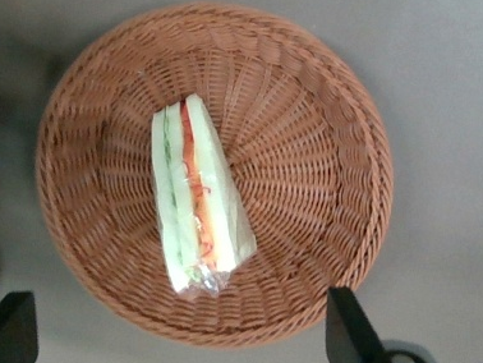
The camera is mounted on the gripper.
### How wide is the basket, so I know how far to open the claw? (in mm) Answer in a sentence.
It measures about 289 mm.

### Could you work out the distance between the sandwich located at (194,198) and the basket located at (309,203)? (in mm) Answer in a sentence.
It's about 121 mm.

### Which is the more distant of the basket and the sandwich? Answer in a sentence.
It would be the basket.

